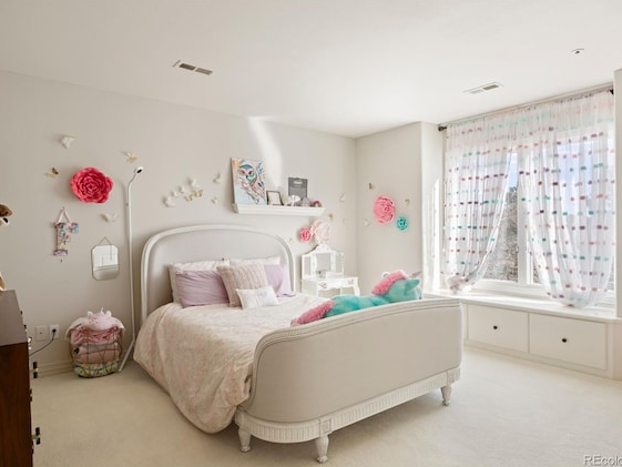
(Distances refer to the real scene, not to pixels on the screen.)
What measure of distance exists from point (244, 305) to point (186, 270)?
679mm

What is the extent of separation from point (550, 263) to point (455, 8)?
105 inches

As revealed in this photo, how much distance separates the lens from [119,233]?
3.62m

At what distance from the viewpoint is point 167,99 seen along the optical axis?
3.80m

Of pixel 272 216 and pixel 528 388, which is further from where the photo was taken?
pixel 272 216

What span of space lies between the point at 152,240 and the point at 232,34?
6.52 feet

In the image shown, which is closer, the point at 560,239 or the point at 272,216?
the point at 560,239

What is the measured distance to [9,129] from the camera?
3.11 metres

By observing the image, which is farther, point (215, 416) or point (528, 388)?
point (528, 388)

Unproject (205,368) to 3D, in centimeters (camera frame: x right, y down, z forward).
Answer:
(-64, 83, 243)

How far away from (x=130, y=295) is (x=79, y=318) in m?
0.46

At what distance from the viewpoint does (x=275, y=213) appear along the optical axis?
4627 mm

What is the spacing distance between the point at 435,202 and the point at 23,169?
4.17m

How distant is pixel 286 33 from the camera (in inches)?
101

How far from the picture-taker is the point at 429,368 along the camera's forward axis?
268 cm

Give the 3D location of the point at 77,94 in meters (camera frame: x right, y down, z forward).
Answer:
(-2.02, -1.19, 3.40)

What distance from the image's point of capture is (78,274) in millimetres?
3414

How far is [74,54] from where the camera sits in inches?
111

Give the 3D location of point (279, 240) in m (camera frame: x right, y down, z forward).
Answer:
(-0.36, 0.08, 4.59)

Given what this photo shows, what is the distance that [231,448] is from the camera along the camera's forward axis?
2.24 meters

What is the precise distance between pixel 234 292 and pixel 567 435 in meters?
2.54

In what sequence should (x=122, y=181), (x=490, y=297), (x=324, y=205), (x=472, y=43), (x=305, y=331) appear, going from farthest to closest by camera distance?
(x=324, y=205) > (x=490, y=297) > (x=122, y=181) > (x=472, y=43) > (x=305, y=331)

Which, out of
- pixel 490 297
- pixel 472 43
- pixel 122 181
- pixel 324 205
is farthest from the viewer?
pixel 324 205
